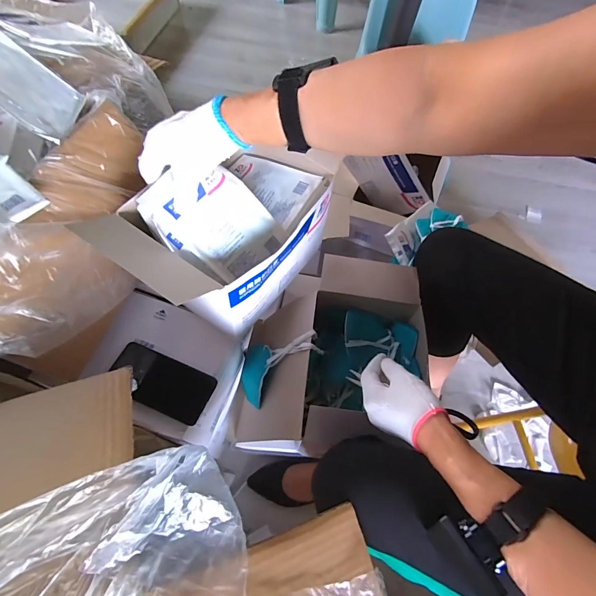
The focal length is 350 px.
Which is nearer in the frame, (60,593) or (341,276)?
(60,593)

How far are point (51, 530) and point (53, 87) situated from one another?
23.22 inches

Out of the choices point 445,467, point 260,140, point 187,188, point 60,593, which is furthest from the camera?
point 187,188

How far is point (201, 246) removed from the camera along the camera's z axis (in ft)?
1.552

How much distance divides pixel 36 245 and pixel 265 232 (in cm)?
28.8

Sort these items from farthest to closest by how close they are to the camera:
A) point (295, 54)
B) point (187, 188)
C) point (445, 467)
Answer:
1. point (295, 54)
2. point (187, 188)
3. point (445, 467)

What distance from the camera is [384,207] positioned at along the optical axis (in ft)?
3.321

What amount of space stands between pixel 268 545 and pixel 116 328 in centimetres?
41.6

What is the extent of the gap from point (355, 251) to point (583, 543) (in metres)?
0.959

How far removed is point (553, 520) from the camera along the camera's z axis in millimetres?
295

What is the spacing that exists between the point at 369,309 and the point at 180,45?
5.996 ft

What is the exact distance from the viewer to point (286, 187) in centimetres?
57.1

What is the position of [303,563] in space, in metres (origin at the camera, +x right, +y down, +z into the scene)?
(0.005, 0.235, 0.307)

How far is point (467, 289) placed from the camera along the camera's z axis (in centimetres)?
59.5

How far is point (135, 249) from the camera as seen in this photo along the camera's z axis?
1.381 ft

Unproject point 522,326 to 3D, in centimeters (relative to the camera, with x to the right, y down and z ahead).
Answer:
(35.1, 4.5, 53.5)

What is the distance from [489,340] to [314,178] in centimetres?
39.1

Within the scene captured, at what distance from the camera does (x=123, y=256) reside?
0.400 m

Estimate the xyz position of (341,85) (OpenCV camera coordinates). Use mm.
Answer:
(40, -193, 319)

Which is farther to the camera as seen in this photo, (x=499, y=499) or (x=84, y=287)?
(x=84, y=287)

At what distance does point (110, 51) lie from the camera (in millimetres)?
644

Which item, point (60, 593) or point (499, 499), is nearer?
point (60, 593)

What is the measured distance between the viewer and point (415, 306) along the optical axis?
25.00 inches
